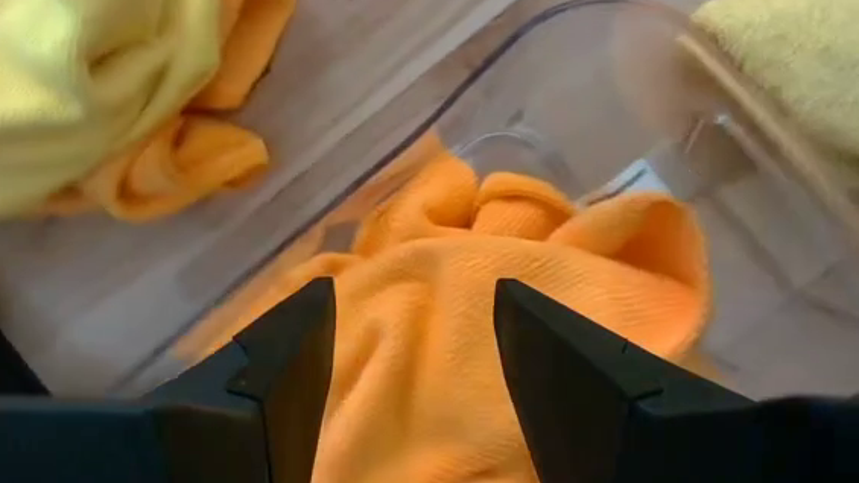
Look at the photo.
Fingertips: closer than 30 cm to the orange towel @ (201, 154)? yes
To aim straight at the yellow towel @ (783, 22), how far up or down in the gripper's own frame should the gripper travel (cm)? up: 6.2
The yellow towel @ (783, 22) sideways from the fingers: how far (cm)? right: 13.5
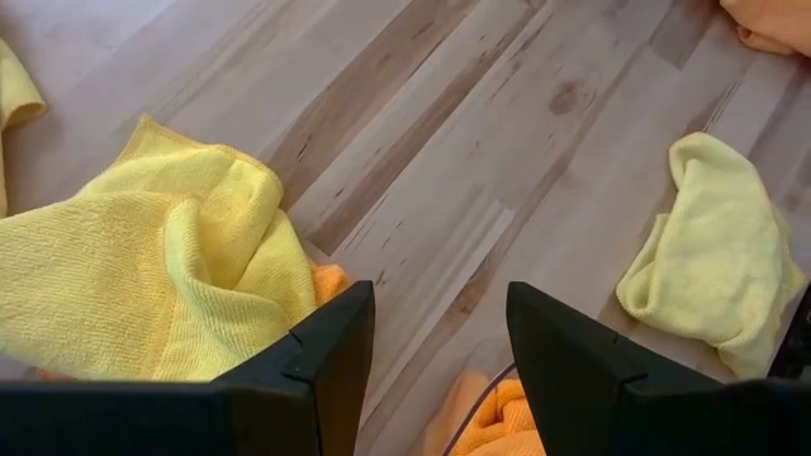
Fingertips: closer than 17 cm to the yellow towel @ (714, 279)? no
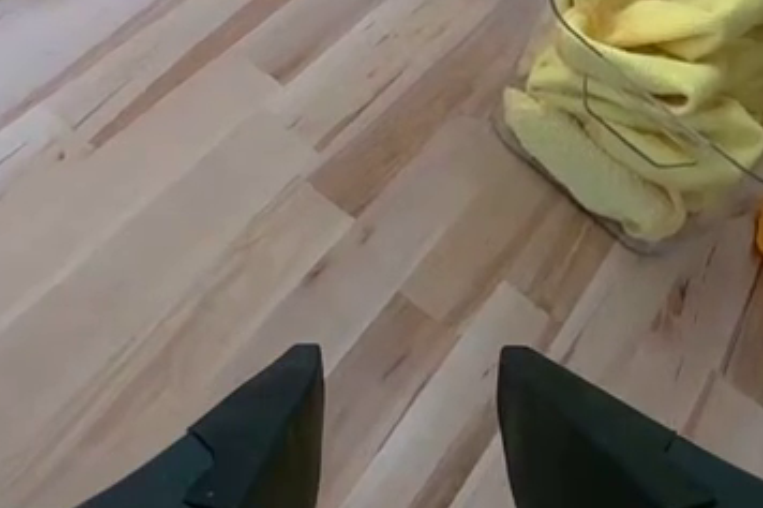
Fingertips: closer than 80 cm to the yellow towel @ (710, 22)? yes
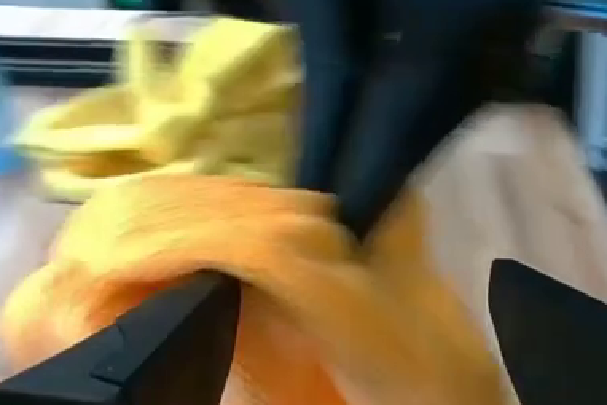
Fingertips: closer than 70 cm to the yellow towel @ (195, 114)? yes
